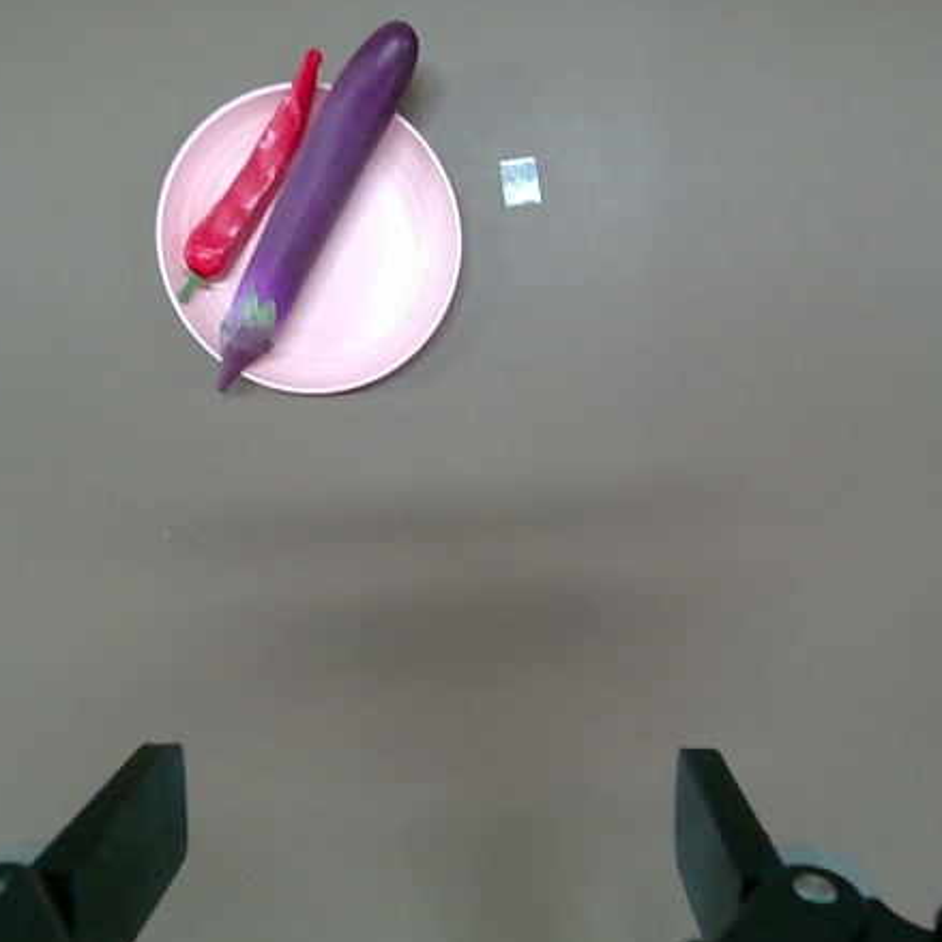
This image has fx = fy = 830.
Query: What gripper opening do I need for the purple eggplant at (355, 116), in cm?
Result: about 3.7cm
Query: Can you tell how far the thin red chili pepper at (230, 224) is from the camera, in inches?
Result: about 21.1in
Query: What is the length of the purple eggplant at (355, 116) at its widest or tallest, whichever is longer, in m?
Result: about 0.241m
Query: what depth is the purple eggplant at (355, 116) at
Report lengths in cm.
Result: about 50.3cm
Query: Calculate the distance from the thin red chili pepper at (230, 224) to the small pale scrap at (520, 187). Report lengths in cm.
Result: about 19.3cm
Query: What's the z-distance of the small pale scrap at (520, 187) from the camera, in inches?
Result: about 22.2in
